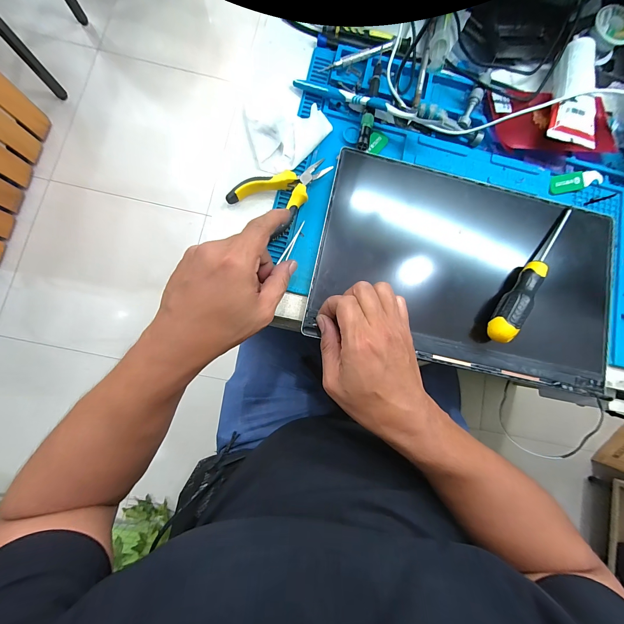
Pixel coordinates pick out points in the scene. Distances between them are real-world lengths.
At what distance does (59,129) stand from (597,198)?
1.632 meters

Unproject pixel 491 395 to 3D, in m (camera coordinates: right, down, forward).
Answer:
(0.682, 0.316, 1.024)

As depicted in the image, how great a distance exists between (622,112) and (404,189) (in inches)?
16.68

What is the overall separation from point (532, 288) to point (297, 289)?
0.256 meters

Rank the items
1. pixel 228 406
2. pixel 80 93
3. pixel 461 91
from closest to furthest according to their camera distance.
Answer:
pixel 461 91 < pixel 228 406 < pixel 80 93

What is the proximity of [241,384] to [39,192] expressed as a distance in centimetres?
120.9

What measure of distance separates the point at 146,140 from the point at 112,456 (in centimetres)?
137.4

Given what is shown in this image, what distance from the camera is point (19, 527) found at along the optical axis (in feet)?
0.749

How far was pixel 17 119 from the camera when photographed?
3.069ft

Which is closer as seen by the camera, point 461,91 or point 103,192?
point 461,91

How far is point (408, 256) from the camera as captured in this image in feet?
2.404

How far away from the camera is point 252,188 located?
11.90 inches

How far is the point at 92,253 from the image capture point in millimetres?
1087

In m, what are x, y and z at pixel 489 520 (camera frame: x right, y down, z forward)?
(0.165, 0.194, 0.250)

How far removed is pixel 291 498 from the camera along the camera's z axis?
0.814 ft

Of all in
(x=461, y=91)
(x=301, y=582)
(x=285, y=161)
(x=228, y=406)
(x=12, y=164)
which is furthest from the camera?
(x=12, y=164)

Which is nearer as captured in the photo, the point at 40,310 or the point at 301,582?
the point at 301,582

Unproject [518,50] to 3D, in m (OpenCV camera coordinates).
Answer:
(0.275, -0.348, 0.358)

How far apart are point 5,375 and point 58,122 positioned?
0.993m

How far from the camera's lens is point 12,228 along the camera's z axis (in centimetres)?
98.8

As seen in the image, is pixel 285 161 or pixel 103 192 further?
pixel 103 192

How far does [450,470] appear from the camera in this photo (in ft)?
0.780

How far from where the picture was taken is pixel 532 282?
0.977 feet
